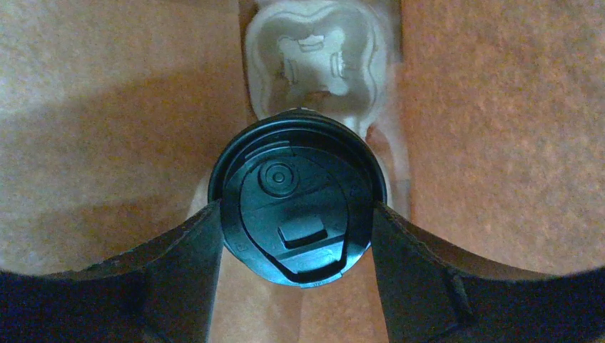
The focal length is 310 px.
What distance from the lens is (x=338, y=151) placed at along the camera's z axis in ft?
0.456

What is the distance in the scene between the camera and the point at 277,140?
0.139 m
